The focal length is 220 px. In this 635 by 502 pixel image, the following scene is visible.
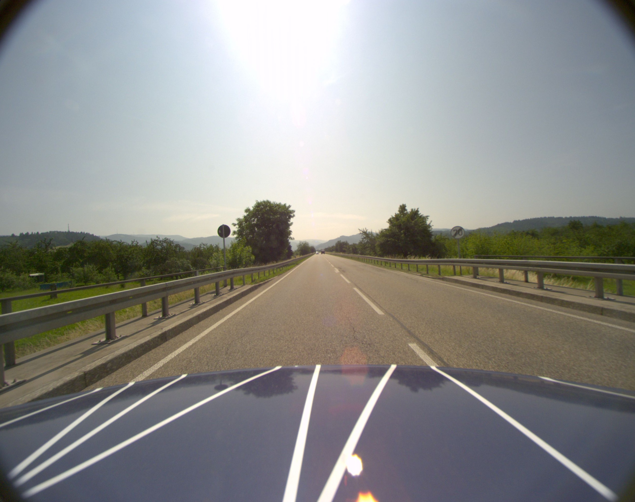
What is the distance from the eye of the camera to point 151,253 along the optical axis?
48683 mm

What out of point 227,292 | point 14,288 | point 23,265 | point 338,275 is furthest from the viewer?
point 23,265

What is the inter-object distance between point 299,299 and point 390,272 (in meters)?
11.1

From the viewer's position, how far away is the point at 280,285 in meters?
12.0

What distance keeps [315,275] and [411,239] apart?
15.8 m

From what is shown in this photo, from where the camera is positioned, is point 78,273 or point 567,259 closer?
point 567,259

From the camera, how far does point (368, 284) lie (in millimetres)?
11568

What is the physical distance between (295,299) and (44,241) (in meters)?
76.6

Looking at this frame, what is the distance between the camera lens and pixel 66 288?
113 ft

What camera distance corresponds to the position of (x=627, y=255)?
2919 cm

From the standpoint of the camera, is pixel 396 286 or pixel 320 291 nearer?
pixel 320 291

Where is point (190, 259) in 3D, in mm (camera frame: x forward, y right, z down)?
(49827, -28675, 1303)

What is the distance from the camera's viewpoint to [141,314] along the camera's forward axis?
517 cm

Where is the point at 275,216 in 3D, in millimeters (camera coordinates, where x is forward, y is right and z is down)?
(32224, -6205, -5332)

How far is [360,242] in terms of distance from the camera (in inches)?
1604

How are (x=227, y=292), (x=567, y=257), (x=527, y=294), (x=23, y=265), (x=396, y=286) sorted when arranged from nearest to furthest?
(x=527, y=294)
(x=227, y=292)
(x=396, y=286)
(x=567, y=257)
(x=23, y=265)

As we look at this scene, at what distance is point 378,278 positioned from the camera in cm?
1388

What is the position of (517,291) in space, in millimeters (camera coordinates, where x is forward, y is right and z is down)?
(7285, 6492, 1221)

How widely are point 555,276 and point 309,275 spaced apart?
1229 centimetres

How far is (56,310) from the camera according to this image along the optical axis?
21.4m

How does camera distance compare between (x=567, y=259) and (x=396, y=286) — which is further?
(x=567, y=259)

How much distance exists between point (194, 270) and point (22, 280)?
23.7m

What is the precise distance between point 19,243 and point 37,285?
92.5 ft
